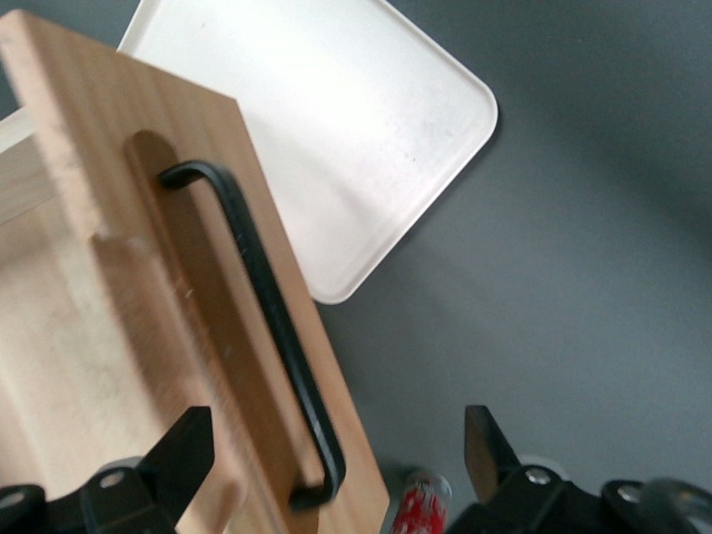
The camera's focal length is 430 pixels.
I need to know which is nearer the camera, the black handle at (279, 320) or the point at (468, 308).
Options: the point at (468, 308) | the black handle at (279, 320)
the black handle at (279, 320)

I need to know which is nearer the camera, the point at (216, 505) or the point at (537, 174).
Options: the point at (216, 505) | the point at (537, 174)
the point at (216, 505)

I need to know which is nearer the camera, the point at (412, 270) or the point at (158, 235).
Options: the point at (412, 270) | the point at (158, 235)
the point at (158, 235)

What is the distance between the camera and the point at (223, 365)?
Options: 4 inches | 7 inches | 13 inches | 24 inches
7 inches

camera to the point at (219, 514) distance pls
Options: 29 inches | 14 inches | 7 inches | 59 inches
7 inches

